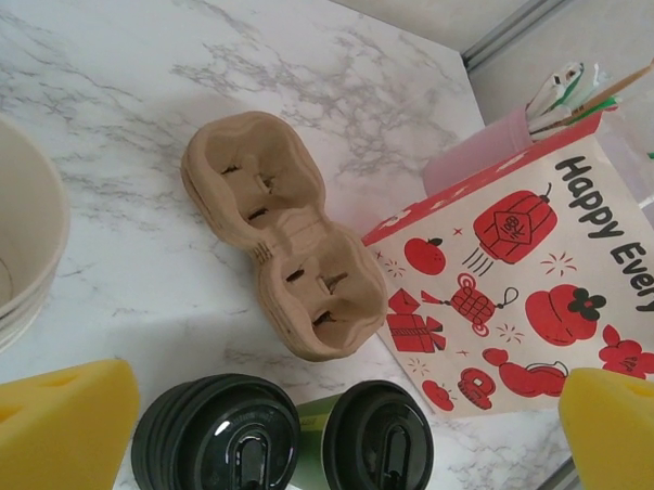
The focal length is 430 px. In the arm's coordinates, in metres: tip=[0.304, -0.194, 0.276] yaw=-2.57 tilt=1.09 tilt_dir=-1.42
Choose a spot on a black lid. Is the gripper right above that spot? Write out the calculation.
Black lid: at (380, 445)
Going straight down, the gripper lands at: (110, 421)
Gap right in the picture ≈ 0.136 m
Gap up in the picture ≈ -0.011 m
Picture right, in the arm's axes = (cos(yaw), sin(yaw)) = (cos(-2.57), sin(-2.57)) = (-0.841, -0.541)
Picture up, in the arm's axes = (-sin(yaw), cos(yaw)) = (0.541, -0.841)
Move = gap right · picture right + gap up · picture up = 0.136 · (-0.841, -0.541) + (-0.011) · (0.541, -0.841) = (-0.120, -0.064) m
Target = tip + move = (0.304, -0.194) + (-0.120, -0.064) = (0.184, -0.258) m
Length of the move = √((-0.120)² + (-0.064)²) = 0.136 m
Lined up (within 0.02 m)? 0.136 ≥ 0.02, so no
